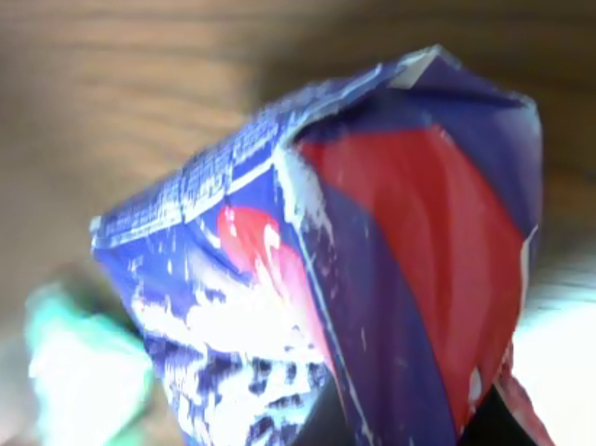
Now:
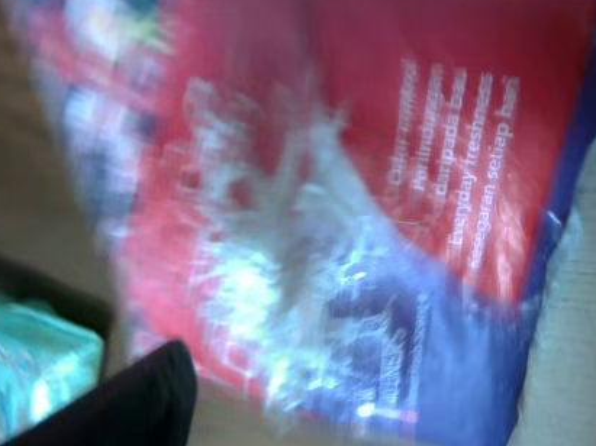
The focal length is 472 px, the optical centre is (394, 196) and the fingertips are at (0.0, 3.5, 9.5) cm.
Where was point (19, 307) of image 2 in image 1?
[90, 324]
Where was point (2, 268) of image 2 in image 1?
[85, 285]
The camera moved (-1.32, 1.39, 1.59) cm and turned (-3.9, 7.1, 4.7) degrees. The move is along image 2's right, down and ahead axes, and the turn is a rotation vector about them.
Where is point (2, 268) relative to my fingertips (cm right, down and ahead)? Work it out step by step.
Same point in image 1: (85, 285)
Lens distortion: small
With the camera's turn undone = (85, 285) rotated by (3.9, -7.1, -4.7) degrees = (7, 288)
Parallax in y = 288 - 268 = 20 px
Pixels from centre = 288 - 196 = 92 px
Depth = (focal length · move down - pixels from centre · move ahead) / parallax = (472 · 1.39 - 92 · 1.59) / 20 = (656.08 - 146.28) / 20 = 509.8 / 20 = 25.5 cm
Right of the camera ≈ -21.5 cm
Down from the camera ≈ 4.0 cm
From the fingertips = (right, down, depth) - fingertips = (-21.5, 4.0, 25.5) - (0.0, 3.5, 9.5) = (-21.5, 0.5, 16.0) cm
Would the fingertips close on that exact spot? no
